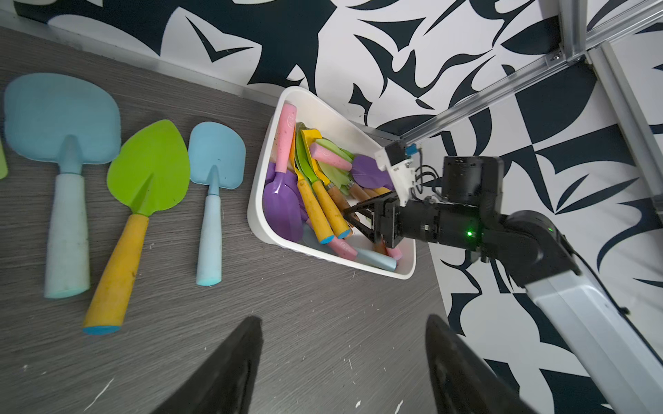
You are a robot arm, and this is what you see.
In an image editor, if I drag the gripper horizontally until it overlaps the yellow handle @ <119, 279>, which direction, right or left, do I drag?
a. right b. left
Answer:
b.
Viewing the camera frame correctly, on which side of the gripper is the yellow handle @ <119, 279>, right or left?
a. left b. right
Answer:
a.
